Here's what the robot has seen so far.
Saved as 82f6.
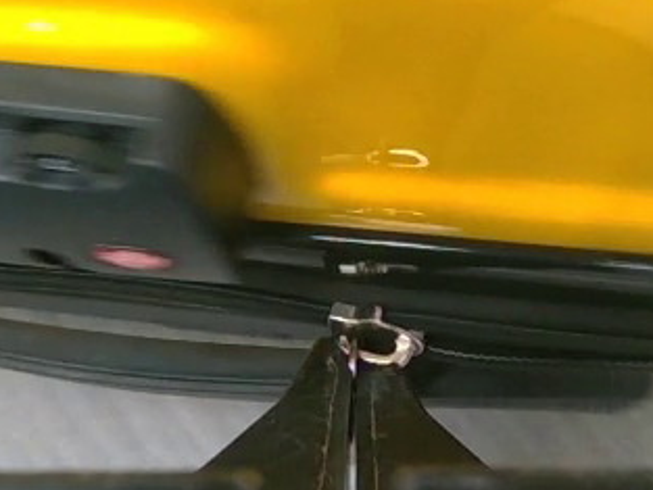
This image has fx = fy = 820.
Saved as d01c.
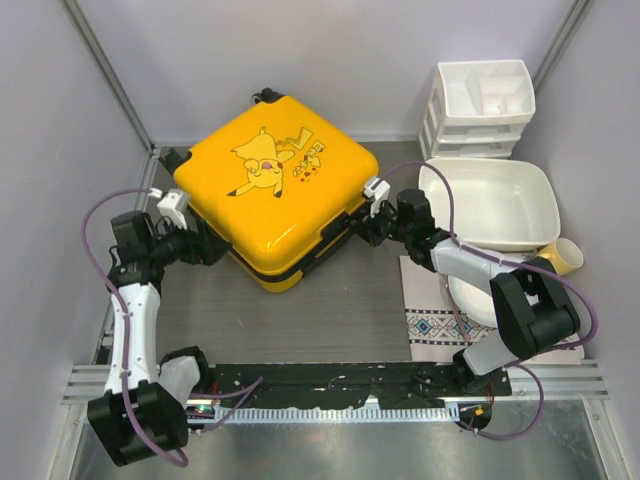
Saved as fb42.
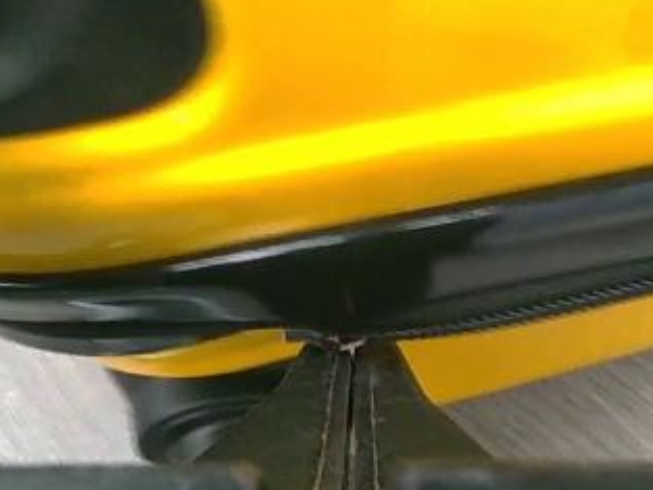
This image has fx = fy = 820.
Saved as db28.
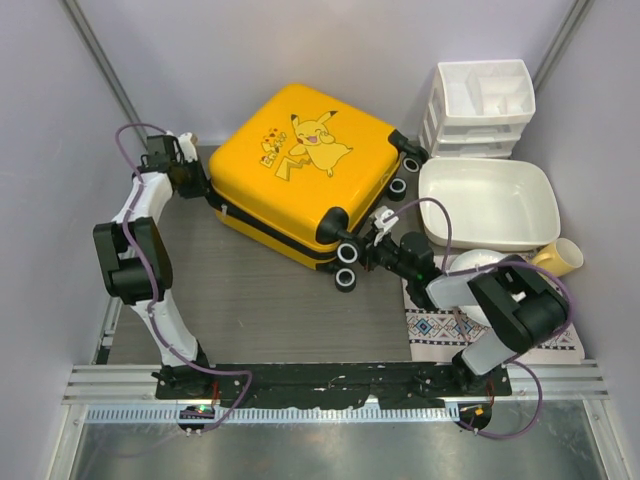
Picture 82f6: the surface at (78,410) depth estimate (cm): 26.0
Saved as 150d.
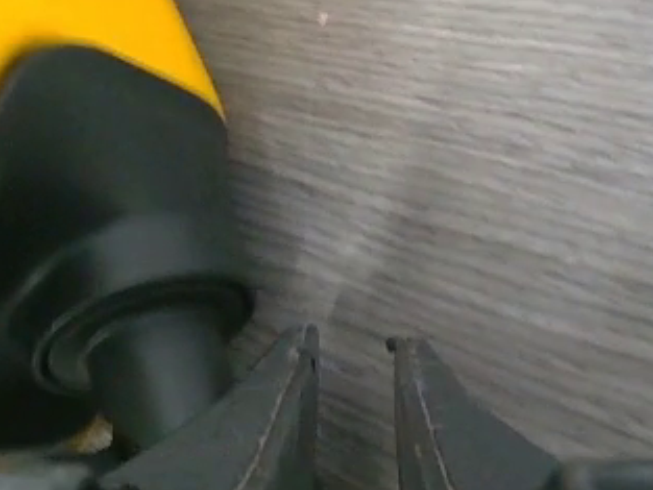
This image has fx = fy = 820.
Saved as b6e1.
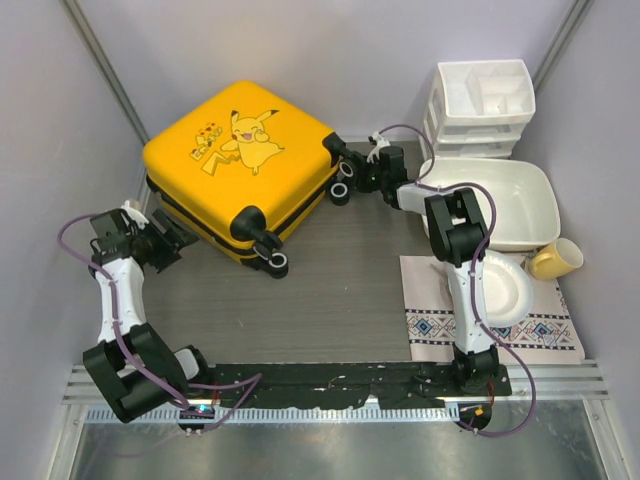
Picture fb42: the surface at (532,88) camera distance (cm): 10.4
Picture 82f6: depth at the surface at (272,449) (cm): 9.6
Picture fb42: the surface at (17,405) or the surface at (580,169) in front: surface at (580,169)
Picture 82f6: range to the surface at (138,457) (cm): 25.3
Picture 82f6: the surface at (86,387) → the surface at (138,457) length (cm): 2.9
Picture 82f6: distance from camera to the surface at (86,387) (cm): 26.2
